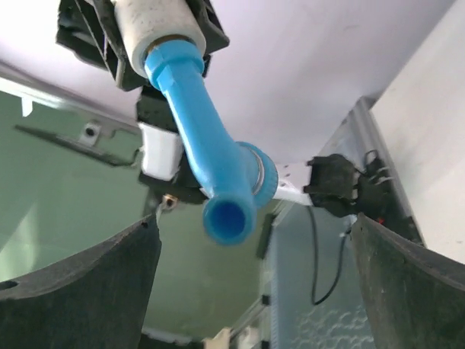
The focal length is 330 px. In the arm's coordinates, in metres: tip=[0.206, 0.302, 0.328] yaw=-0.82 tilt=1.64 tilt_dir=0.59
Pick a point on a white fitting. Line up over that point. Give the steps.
White fitting: at (153, 19)
Spot straight below the gripper: right of the picture
Offset right in the picture ≈ 0.047 m (measured in the arm's xy plane; from this camera angle, the point appears left of the landing spot)
Offset up in the picture ≈ 0.050 m
Picture right, in the arm's axes = (cos(yaw), sin(yaw)) = (cos(-0.82), sin(-0.82)) = (0.682, -0.731)
Picture up, in the arm's axes = (-sin(yaw), cos(yaw)) = (0.731, 0.682)
Move = offset right × picture right + offset up × picture up = 0.047 × (0.682, -0.731) + 0.050 × (0.731, 0.682) = (0.069, 0.000) m
Goal = tip + move = (0.206, 0.302) + (0.069, 0.000) = (0.275, 0.302) m
Distance to move = √(0.069² + 0.000²) = 0.069 m
Lined up already (within 0.02 m)? 0.069 ≥ 0.02, so no
